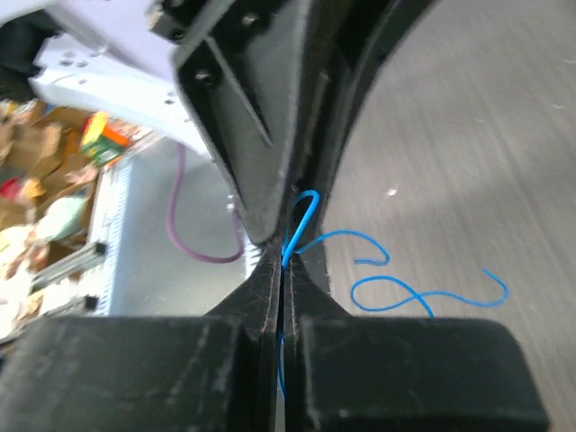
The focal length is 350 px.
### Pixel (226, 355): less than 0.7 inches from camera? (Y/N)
N.

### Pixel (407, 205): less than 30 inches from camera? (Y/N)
Y.

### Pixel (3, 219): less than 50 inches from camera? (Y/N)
N.

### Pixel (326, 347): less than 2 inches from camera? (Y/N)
Y.

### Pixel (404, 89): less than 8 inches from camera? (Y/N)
N.

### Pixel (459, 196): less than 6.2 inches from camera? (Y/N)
N.

